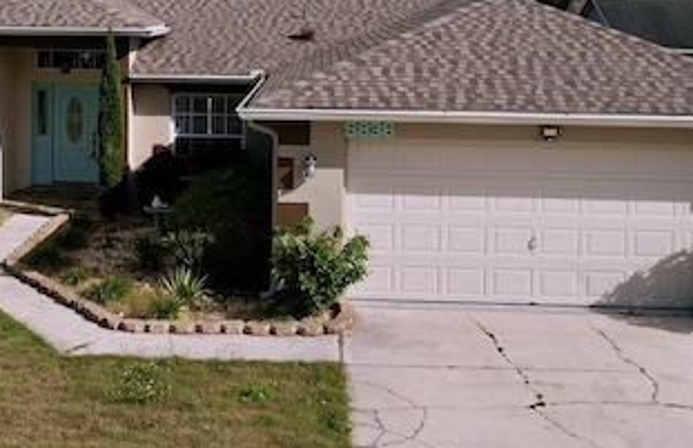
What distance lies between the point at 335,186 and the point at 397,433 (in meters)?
4.13

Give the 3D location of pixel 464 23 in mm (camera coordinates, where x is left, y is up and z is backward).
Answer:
(-1689, 2871, -14766)

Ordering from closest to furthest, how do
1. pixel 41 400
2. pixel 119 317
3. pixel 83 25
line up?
pixel 41 400 → pixel 119 317 → pixel 83 25

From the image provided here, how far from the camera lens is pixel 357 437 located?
8.84m

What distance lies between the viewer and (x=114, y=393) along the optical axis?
9539 millimetres

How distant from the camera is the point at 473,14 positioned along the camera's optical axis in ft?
49.8

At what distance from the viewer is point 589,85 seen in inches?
505

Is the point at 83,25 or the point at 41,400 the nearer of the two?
the point at 41,400

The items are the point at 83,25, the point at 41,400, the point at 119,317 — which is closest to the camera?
the point at 41,400

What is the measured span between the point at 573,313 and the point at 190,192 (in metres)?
5.29

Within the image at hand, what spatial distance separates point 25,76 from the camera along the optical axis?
19.2 m

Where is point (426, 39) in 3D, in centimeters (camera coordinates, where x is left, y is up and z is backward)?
(-110, 253, -1409)

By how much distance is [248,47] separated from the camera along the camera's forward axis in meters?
19.0

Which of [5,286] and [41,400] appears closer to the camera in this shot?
[41,400]

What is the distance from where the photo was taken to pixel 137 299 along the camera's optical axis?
12.5 metres

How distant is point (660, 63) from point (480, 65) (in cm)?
239

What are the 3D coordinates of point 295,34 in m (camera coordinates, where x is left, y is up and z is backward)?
(0.99, 3.66, -19.81)

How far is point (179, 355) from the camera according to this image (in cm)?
1073

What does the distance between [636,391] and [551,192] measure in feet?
10.3

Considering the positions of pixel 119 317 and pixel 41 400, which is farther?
pixel 119 317

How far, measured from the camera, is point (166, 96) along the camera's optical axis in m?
18.3

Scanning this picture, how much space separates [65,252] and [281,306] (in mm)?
4357

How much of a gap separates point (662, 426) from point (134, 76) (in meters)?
11.4
